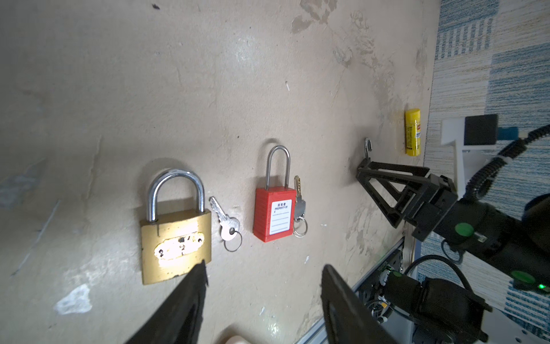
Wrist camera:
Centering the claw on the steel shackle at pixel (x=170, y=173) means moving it 6.2cm left and 2.4cm up.
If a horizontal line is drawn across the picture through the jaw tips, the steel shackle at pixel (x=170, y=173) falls above it.
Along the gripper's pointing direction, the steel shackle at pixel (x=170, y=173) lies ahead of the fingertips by 5.6cm.
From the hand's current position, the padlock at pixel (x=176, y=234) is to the left.
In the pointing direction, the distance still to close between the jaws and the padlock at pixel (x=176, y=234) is 3.9cm.
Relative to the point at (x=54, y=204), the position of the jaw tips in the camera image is lower.
